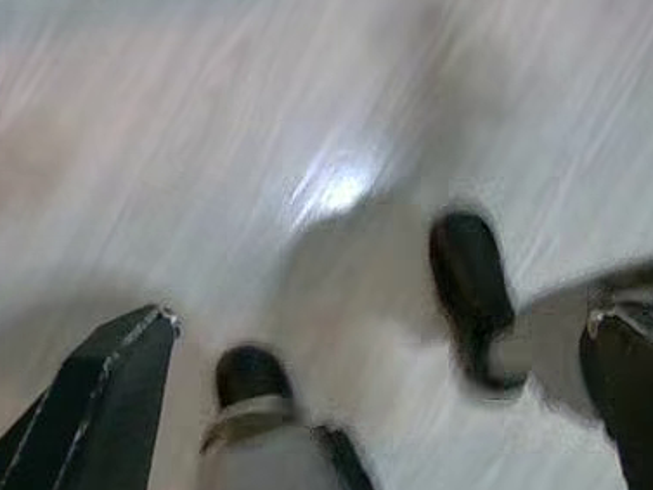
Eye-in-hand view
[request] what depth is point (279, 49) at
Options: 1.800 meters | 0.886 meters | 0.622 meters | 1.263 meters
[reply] 0.622 meters
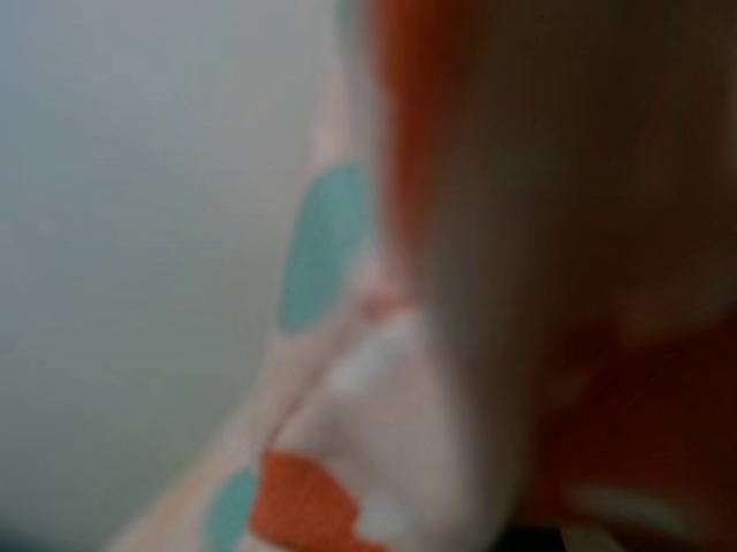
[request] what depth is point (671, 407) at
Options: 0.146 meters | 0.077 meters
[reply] 0.077 meters
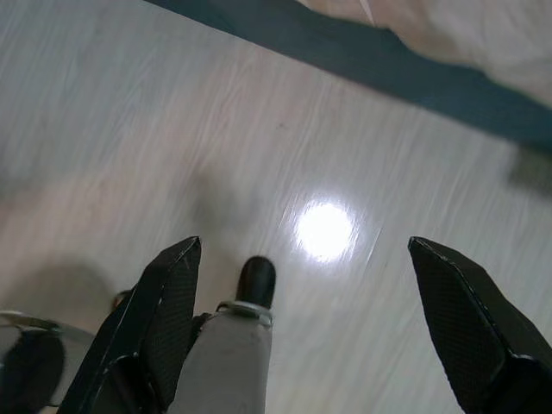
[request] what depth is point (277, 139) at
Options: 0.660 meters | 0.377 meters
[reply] 0.660 meters
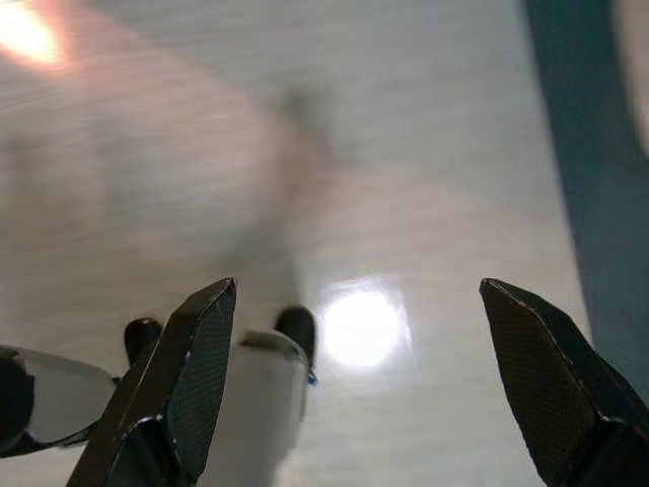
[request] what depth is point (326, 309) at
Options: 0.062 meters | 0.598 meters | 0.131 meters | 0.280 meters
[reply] 0.598 meters
